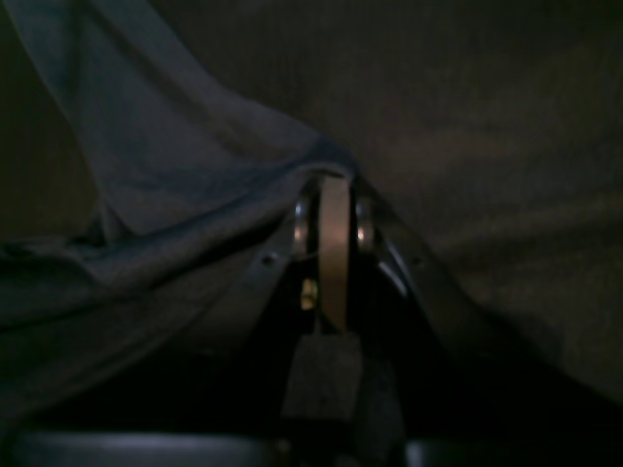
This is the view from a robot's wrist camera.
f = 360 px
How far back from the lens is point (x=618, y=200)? approximately 14.7 centimeters
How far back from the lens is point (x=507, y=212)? approximately 16.1 centimeters
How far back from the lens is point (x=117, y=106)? approximately 22.7 centimeters
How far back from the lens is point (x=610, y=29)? approximately 15.7 centimeters
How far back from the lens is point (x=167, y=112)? approximately 21.3 centimeters
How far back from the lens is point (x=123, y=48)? approximately 23.3 centimeters
